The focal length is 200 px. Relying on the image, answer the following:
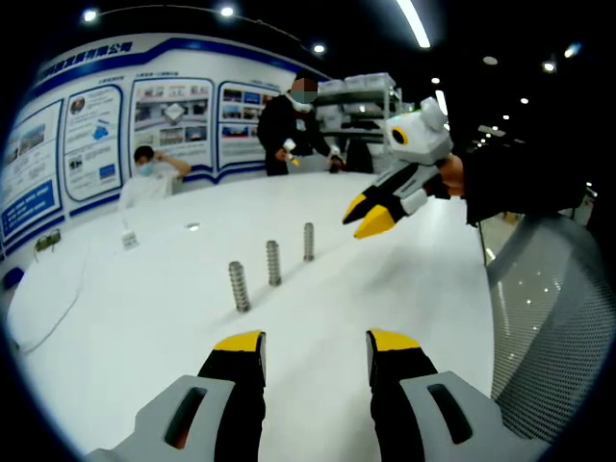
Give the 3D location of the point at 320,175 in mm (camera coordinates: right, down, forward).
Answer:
(51, -423, 1370)

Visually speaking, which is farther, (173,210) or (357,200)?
(173,210)

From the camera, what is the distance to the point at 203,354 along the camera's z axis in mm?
144

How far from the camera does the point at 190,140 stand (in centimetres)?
166.9

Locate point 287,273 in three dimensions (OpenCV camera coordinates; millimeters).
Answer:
(-35, 51, 276)

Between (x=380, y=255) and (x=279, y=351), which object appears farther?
(x=380, y=255)

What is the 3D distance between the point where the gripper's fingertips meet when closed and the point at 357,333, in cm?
8.5

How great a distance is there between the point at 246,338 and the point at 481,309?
0.278 metres

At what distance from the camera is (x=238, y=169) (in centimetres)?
226.6

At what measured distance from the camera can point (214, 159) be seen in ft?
6.488

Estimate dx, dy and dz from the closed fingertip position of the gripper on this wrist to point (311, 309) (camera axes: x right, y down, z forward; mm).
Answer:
(-5, 21, 98)

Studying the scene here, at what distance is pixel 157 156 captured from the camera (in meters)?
1.410

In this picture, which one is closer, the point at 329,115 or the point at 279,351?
the point at 279,351

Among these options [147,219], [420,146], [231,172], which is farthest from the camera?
[231,172]

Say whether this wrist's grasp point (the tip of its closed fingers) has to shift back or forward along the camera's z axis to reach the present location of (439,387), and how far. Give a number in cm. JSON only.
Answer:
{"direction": "back", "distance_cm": 6.9}

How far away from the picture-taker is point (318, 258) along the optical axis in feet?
1.041

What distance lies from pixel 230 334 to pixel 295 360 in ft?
0.230

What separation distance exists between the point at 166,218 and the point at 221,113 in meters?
1.975

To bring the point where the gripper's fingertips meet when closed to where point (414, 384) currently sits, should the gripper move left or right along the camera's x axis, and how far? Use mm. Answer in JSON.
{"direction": "right", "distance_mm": 32}

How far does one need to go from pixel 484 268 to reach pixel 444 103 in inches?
174.76

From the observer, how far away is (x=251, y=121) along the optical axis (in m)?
2.160

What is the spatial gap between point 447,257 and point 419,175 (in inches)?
7.75

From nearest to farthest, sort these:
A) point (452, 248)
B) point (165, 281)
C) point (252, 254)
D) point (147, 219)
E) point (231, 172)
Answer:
point (165, 281) < point (252, 254) < point (452, 248) < point (147, 219) < point (231, 172)

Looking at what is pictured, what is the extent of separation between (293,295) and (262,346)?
0.145m

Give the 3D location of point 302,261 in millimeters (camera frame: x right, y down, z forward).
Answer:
(-15, 37, 309)

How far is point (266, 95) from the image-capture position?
2.158 metres

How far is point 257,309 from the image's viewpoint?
209 millimetres
